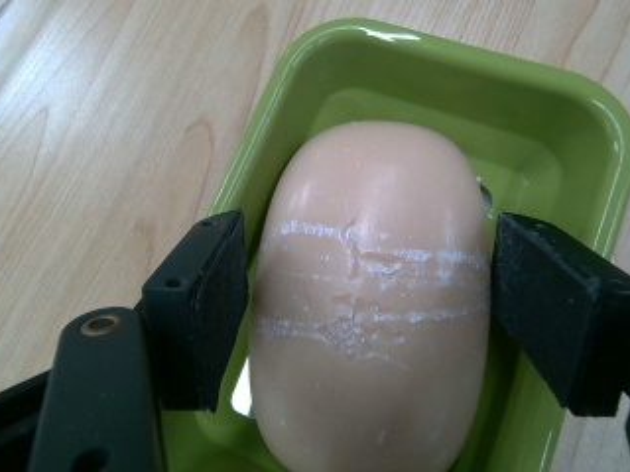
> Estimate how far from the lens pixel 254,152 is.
105 millimetres
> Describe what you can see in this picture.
A black gripper has its fingers on either side of a scuffed, peach-coloured bar that looks like soap, sitting in a green dish on a surface with a light wood grain.
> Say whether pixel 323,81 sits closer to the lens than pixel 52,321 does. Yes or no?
yes
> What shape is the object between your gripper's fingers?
It is a rounded oblong, like an oval with smooth ends.
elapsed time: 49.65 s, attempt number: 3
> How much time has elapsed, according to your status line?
49.65 s
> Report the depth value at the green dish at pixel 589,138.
103 millimetres
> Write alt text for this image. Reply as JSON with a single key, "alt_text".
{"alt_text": "Black gripper fingers on either side of a peach-coloured, soap-like bar in a glossy green dish on a wood-grain surface"}
